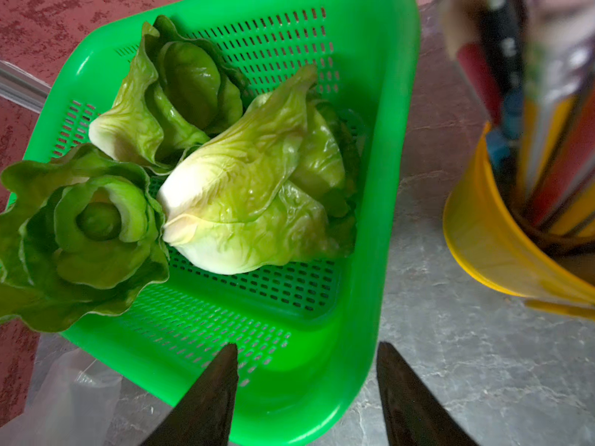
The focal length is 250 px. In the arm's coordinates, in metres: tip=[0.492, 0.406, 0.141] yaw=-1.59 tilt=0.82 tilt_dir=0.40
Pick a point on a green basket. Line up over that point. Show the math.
Green basket: at (298, 313)
Where the gripper would land: (328, 346)
Offset right in the image ≈ -0.054 m
Offset up in the image ≈ 0.007 m
Image right, in the arm's axes = (cos(yaw), sin(yaw)) = (cos(-1.59), sin(-1.59)) = (-0.019, -1.000)
Image up, in the arm's axes = (-sin(yaw), cos(yaw)) = (1.000, -0.019)
Move = offset right * image right + offset up * image up = -0.054 * (-0.019, -1.000) + 0.007 * (1.000, -0.019) = (0.008, 0.054) m
Goal = tip + move = (0.492, 0.406) + (0.008, 0.054) = (0.500, 0.460) m
Distance to move = sqrt(0.008^2 + 0.054^2) = 0.055 m
Lined up before the move (within 0.02 m)? 0.055 >= 0.02, so no
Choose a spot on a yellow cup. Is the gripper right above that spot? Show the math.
Yellow cup: at (492, 248)
Where the gripper would land: (328, 346)
Offset right in the image ≈ 0.074 m
Offset up in the image ≈ 0.041 m
Image right, in the arm's axes = (cos(yaw), sin(yaw)) = (cos(-1.59), sin(-1.59)) = (-0.019, -1.000)
Image up, in the arm's axes = (-sin(yaw), cos(yaw)) = (1.000, -0.019)
Move = offset right * image right + offset up * image up = 0.074 * (-0.019, -1.000) + 0.041 * (1.000, -0.019) = (0.040, -0.075) m
Goal = tip + move = (0.492, 0.406) + (0.040, -0.075) = (0.532, 0.331) m
Distance to move = sqrt(0.040^2 + (-0.075)^2) = 0.085 m
Lined up (within 0.02 m)? 0.085 >= 0.02, so no
